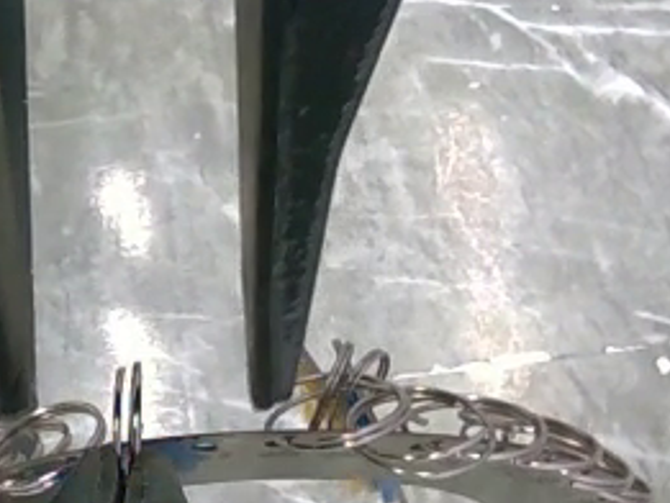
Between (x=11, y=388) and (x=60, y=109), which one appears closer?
(x=11, y=388)

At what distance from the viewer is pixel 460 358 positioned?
16.47 inches

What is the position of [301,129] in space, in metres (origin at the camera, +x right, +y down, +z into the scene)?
(-0.004, -0.013, 0.112)

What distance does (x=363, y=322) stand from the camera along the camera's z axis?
426 millimetres

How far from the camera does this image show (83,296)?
0.439 metres

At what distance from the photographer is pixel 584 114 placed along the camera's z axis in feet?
1.488

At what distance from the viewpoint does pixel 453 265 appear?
43.3 cm

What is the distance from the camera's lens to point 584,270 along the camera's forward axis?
0.429m

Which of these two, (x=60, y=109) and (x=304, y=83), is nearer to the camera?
(x=304, y=83)

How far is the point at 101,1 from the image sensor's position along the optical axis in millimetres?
494

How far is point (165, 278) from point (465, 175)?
13.5cm

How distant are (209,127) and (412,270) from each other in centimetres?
11.4

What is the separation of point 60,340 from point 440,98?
19.7cm

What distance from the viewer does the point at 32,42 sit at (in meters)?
0.490

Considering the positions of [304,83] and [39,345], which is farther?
[39,345]

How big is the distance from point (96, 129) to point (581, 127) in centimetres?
21.3

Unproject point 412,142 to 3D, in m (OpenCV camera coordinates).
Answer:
(0.031, -0.046, 0.455)
